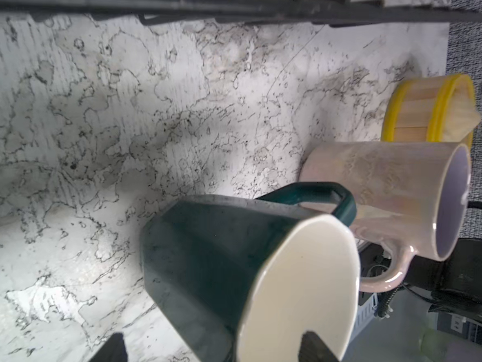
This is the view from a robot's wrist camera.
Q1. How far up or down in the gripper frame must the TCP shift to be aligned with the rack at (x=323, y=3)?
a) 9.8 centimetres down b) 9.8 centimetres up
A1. b

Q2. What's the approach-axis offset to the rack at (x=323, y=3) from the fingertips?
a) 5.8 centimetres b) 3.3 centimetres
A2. b

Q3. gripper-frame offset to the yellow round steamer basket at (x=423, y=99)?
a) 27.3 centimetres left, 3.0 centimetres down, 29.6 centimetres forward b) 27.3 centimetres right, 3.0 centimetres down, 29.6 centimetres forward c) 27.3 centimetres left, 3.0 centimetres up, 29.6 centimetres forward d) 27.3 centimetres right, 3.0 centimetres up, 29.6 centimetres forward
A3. d

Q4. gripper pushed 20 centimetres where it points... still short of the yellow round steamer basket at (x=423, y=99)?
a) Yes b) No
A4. a

